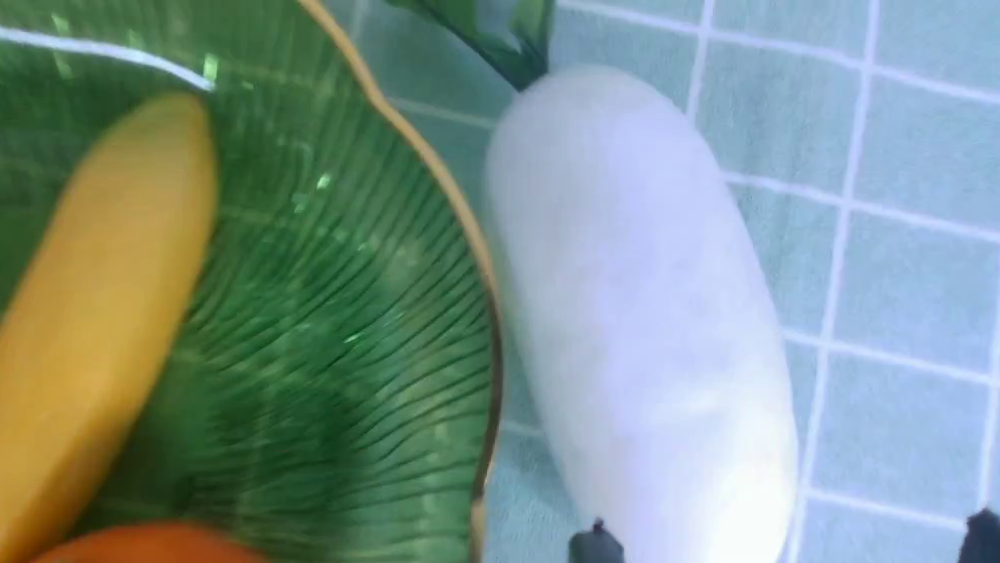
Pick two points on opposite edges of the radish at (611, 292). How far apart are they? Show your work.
Real span ≈ 6.0 cm
Edge pixels: (510, 327), (752, 244)
Span in pixels = √((752 − 510)² + (327 − 244)²) = 256 px
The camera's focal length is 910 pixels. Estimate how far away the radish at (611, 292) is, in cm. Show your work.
Depth = focal length × real span / span in pixels = 910 × 6.0 / 256 = 21.3 cm
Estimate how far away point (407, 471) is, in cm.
23.7
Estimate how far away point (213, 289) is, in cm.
24.8
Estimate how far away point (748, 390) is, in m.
0.207
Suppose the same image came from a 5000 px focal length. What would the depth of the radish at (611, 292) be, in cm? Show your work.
Depth = focal length × real span / span in pixels = 5000 × 6.0 / 256 = 117.2 cm
